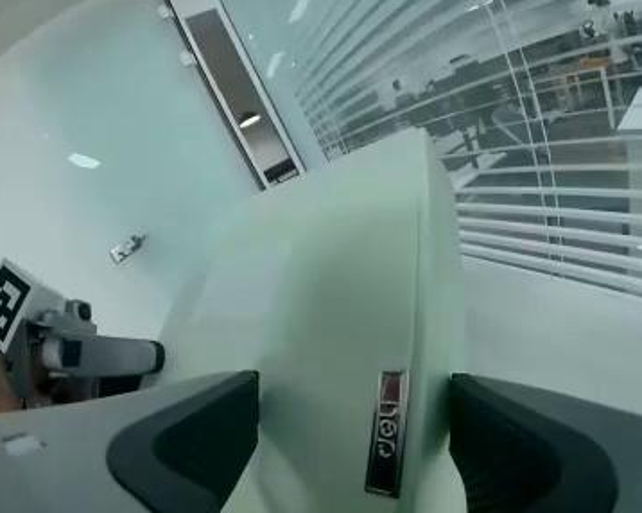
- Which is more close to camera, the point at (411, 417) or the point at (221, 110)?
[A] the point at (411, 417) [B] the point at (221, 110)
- A
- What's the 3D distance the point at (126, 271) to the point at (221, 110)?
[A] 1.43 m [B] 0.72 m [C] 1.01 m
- C
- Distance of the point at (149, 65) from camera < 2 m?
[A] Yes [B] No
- A
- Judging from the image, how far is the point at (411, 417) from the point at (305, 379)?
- 0.04 m
